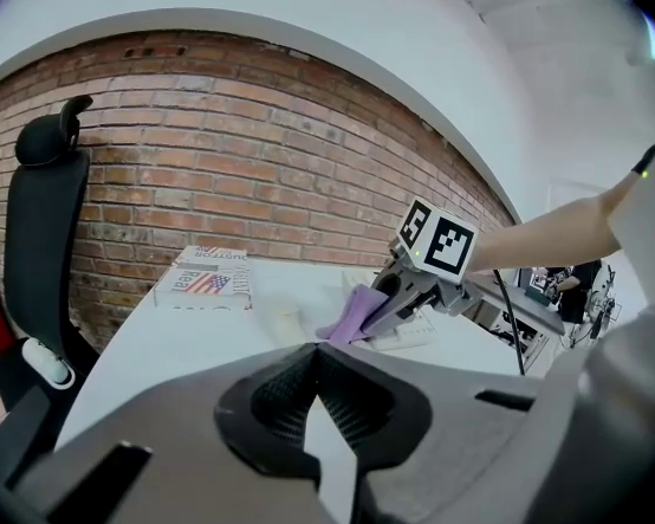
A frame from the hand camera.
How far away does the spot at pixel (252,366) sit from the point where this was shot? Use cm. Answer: 7.7 cm
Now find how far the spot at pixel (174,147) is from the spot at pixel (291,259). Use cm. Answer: 50.9 cm
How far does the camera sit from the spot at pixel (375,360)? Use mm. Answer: 88 mm
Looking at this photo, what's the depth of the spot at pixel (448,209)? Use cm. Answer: 89.8 cm
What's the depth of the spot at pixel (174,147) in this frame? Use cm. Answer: 34.1 cm
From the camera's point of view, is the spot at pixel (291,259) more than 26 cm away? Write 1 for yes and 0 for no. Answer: 1
